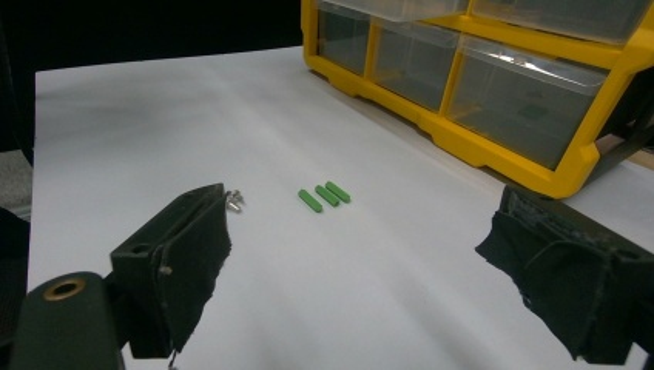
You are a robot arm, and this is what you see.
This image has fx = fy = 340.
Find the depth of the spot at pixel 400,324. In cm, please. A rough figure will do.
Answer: I'd say 18 centimetres.
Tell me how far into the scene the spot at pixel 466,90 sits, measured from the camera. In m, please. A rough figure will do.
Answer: Looks like 0.31 metres.
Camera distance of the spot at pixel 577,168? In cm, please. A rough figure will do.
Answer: Somewhere near 24 centimetres.
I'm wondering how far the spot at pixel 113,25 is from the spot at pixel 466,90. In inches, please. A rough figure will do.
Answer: approx 25 inches
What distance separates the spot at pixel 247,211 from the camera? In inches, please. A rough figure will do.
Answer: That's 10 inches.
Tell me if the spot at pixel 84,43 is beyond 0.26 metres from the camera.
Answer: yes
